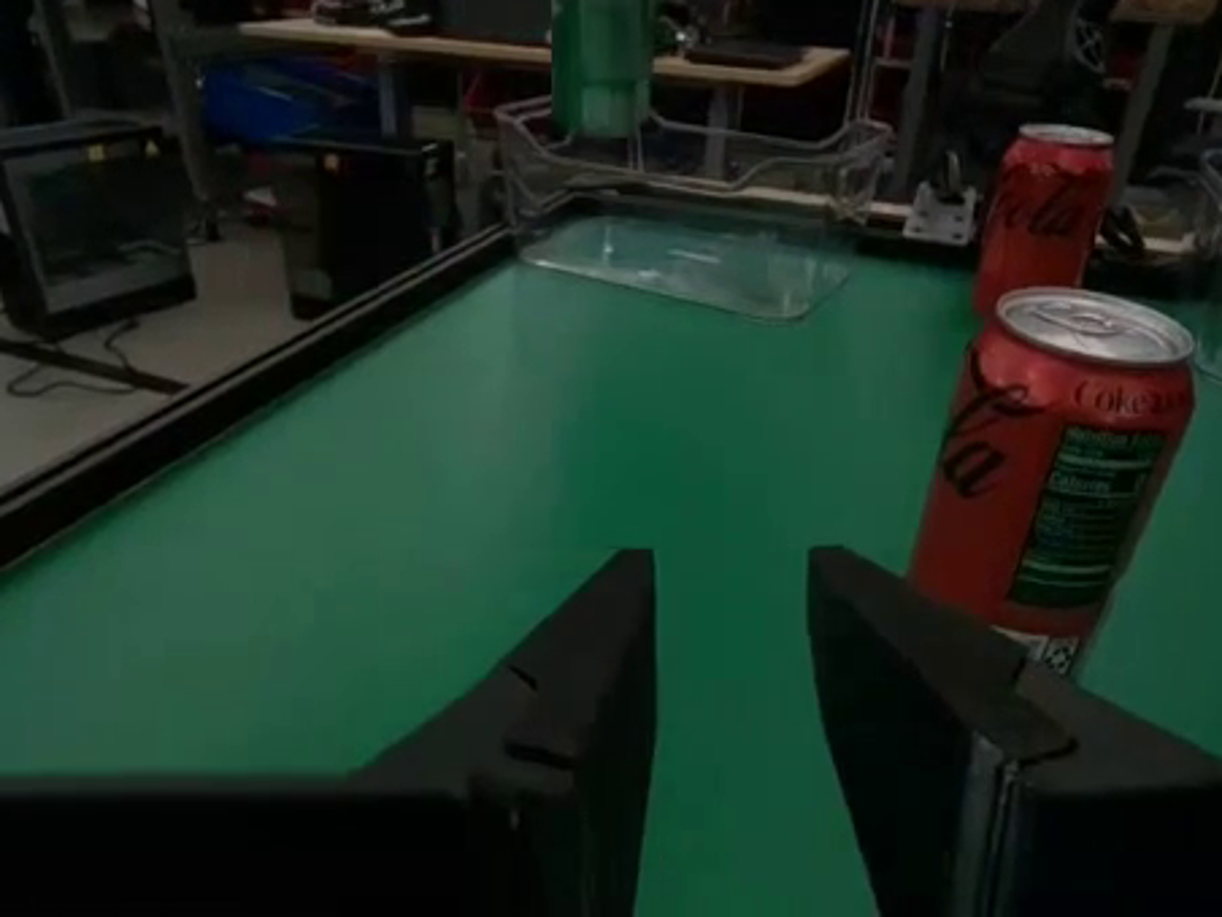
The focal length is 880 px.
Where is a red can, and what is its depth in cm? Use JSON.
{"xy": [1074, 401], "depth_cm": 23.4}
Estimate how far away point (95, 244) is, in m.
2.52
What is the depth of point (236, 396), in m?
0.44
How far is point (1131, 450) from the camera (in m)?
0.23
